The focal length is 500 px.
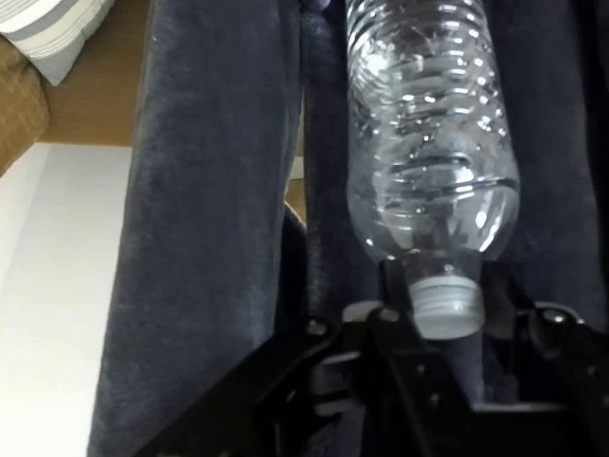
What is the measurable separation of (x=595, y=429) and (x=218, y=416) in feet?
0.21

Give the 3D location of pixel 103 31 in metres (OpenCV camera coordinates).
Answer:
(-0.424, -0.417, 1.109)

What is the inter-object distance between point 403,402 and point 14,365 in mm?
1605

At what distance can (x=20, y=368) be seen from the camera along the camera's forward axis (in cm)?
142.8

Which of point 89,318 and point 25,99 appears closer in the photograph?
point 25,99

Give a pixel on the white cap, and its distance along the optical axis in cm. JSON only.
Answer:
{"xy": [447, 308], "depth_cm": 14.9}

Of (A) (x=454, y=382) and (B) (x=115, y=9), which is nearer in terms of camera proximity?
(A) (x=454, y=382)

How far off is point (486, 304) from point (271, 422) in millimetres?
82

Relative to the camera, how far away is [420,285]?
0.507ft

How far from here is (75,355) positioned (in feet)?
4.61

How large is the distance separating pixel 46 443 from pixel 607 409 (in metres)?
1.56

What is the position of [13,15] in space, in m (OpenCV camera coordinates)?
(-0.500, -0.368, 0.917)

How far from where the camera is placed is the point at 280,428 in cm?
10.2

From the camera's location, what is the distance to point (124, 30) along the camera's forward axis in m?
1.09

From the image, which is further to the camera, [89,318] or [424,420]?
[89,318]

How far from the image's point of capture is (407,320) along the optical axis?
0.12 metres

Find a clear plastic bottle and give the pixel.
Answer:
[430, 146]

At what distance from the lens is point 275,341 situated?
0.11 m

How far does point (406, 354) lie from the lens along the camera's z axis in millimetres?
100
